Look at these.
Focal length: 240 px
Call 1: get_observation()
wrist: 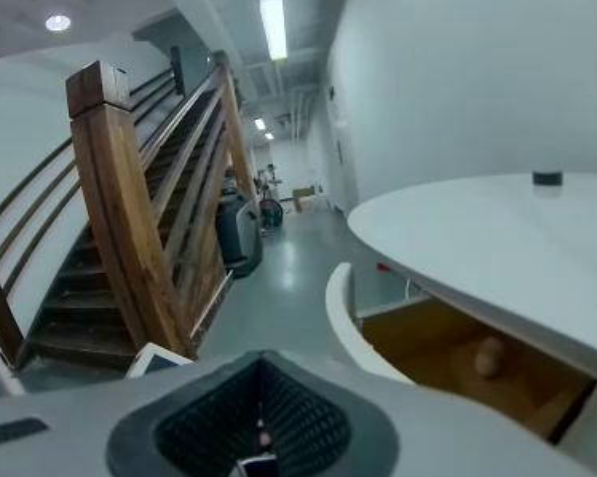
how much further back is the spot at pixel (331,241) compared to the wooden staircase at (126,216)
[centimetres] The extra depth of the spot at pixel (331,241) over the wooden staircase at (126,216) is 211cm.
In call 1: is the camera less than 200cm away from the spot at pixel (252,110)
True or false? false
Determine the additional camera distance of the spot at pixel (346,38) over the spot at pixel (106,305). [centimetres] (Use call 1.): Compared with the spot at pixel (106,305), the spot at pixel (346,38) is farther from the lens by 67cm.
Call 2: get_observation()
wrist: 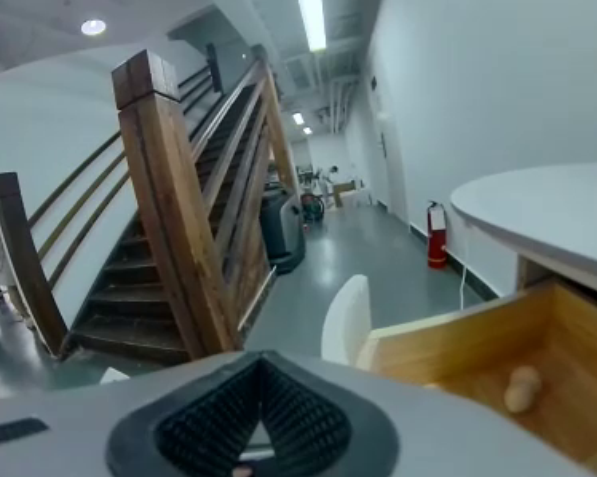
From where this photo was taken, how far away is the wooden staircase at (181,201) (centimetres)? Relative to the camera, the wooden staircase at (181,201) sits at a depth of 65cm.
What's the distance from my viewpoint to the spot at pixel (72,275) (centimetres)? The camera is separated from the spot at pixel (72,275) by 134cm.
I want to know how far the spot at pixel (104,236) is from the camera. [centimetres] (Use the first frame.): The camera's distance to the spot at pixel (104,236) comes out to 62cm.
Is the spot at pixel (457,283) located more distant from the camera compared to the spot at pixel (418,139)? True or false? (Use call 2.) false
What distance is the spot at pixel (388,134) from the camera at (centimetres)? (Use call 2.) Looking through the camera, the spot at pixel (388,134) is about 272cm away.
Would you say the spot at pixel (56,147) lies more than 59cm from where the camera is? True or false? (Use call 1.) true
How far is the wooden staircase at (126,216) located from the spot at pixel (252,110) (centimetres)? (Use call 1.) The direct distance between the wooden staircase at (126,216) and the spot at pixel (252,110) works out to 445cm.
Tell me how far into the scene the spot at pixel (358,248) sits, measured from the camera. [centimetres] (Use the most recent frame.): The spot at pixel (358,248) is at a depth of 239cm.
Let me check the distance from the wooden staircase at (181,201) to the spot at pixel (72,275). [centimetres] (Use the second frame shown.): From the wooden staircase at (181,201) to the spot at pixel (72,275) it is 156cm.
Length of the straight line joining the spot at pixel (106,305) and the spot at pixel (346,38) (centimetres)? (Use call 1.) A straight line from the spot at pixel (106,305) to the spot at pixel (346,38) would be 277cm long.
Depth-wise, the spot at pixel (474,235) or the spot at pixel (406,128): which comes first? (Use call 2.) Looking at the spot at pixel (474,235) and the spot at pixel (406,128), the camera sits closer to the spot at pixel (474,235).
